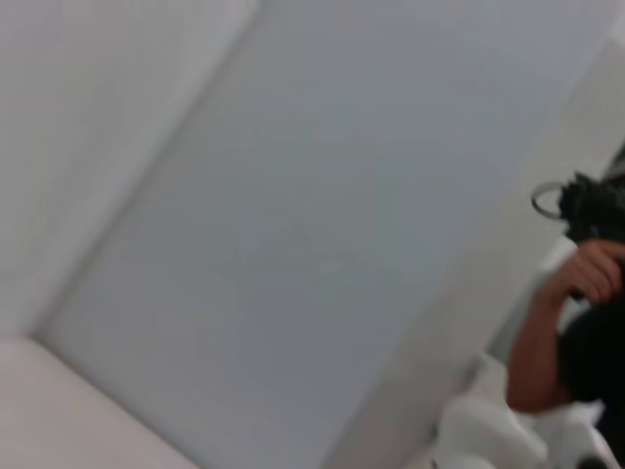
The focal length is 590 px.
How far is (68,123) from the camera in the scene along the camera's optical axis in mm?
557

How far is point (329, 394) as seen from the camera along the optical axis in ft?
2.340

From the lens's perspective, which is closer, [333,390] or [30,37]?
[30,37]

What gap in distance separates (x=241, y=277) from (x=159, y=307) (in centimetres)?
10.8

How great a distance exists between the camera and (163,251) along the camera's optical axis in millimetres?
741

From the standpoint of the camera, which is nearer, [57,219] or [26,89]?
[26,89]

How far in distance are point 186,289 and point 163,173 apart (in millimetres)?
148

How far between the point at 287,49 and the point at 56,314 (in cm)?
43.7

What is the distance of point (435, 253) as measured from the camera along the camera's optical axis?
716mm

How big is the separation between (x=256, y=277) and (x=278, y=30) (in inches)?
12.21

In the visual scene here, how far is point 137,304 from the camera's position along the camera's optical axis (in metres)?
0.739

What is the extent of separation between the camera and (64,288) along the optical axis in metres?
0.738

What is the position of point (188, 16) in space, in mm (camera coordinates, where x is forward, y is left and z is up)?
(626, 122, 231)

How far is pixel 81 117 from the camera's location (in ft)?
1.866

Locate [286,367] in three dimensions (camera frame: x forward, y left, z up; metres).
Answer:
(0.719, 0.023, -0.158)

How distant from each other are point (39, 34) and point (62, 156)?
0.149 m

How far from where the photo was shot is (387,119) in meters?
0.731

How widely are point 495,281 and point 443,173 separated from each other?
0.763 metres

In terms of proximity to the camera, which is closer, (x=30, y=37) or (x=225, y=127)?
(x=30, y=37)

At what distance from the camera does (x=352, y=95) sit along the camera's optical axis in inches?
28.98

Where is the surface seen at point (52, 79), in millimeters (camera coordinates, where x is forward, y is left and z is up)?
(501, 211, 131)
